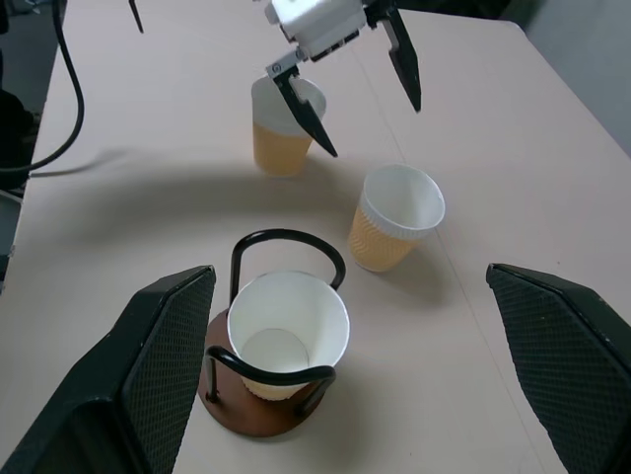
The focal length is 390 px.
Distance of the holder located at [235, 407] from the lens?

I'd estimate 27 centimetres.

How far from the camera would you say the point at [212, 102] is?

The camera is 46 centimetres from the point at [212, 102].

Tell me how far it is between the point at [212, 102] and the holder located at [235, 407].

approx 34 centimetres

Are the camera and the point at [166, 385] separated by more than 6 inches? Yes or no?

No.

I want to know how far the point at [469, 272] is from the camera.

It's 40 centimetres away.

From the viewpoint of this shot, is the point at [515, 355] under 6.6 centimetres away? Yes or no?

No.

